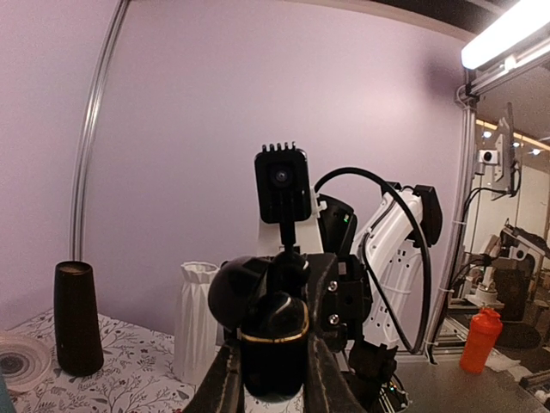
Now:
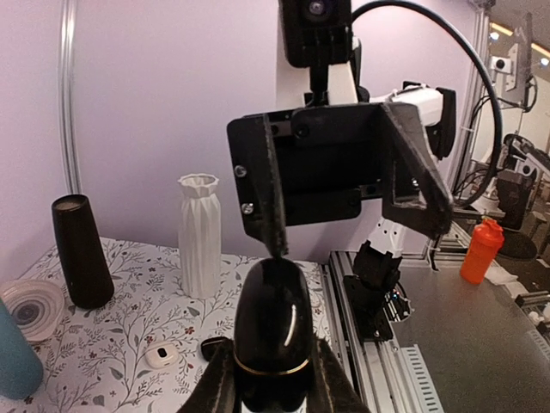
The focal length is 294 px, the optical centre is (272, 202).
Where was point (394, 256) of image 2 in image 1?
[388, 348]
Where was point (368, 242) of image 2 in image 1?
[362, 336]
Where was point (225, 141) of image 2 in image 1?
[228, 236]
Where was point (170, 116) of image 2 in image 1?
[178, 207]
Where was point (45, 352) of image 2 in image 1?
[22, 404]
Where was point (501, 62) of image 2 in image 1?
[488, 154]
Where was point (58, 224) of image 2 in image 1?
[60, 285]
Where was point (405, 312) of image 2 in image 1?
[402, 404]
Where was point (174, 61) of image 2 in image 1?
[186, 155]
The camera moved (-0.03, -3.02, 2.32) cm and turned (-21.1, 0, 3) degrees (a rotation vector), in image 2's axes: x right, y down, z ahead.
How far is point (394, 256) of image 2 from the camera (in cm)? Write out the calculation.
In image 1: (388, 348)
Lens distortion: too large to triangulate
Depth ≈ 47.7 cm
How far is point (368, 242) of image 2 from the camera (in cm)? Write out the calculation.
In image 1: (362, 336)
Lens distortion: too large to triangulate
Depth ≈ 50.8 cm
